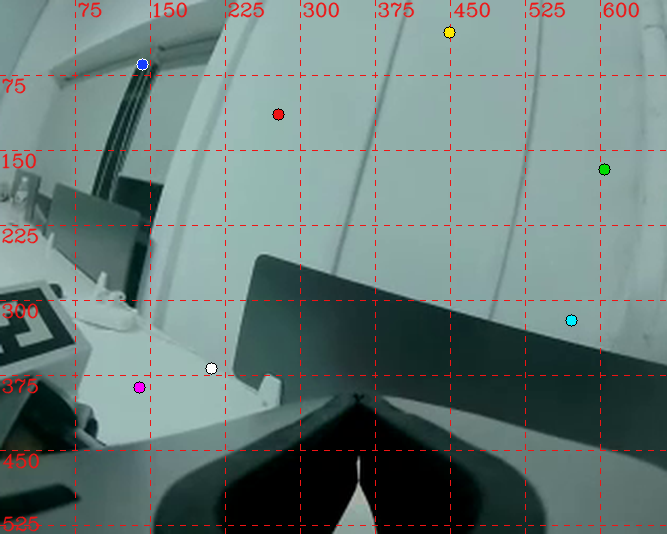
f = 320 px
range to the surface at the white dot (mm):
608
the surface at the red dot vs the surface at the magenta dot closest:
surface at the magenta dot
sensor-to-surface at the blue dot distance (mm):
1248
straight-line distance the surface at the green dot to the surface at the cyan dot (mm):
264
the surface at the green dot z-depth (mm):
411
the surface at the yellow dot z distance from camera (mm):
529
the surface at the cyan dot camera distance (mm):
435
